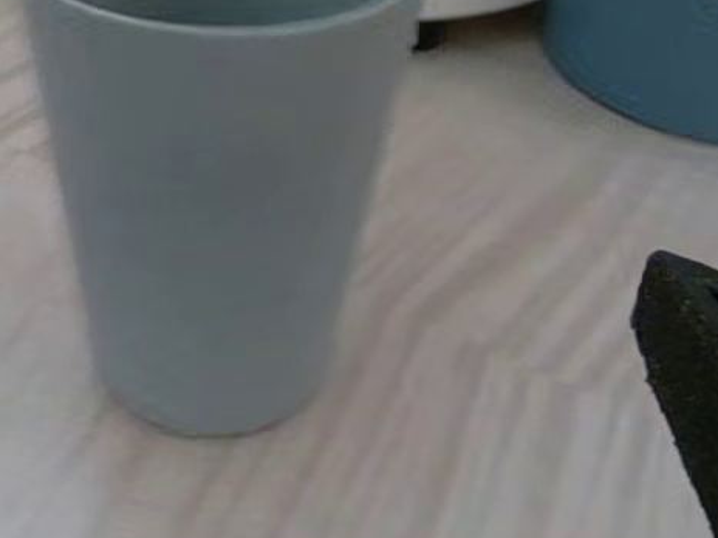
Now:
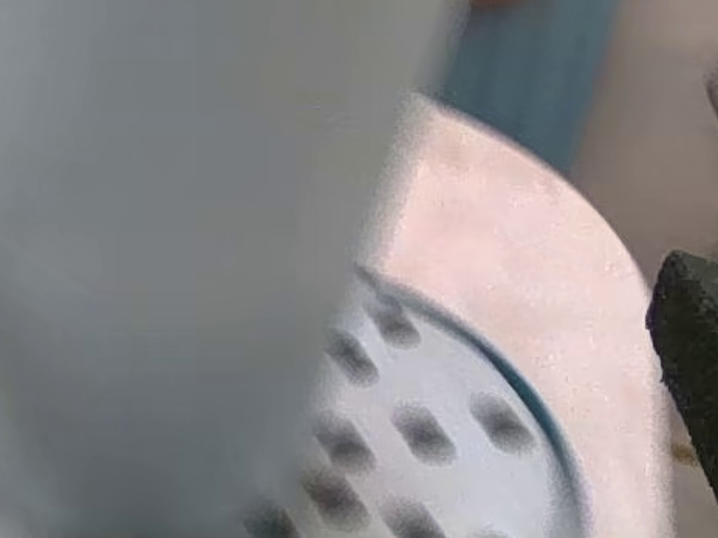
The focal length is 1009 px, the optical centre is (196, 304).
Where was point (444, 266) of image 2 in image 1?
out of view
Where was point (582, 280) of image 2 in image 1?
out of view
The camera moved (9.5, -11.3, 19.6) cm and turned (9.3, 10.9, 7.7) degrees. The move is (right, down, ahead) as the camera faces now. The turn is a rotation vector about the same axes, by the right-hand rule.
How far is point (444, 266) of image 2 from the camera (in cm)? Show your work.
Same point in image 1: out of view, so can't triangulate
Estimated depth ≈ 34.5 cm
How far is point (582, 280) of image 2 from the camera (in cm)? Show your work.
Same point in image 1: out of view, so can't triangulate
Estimated depth ≈ 33.8 cm
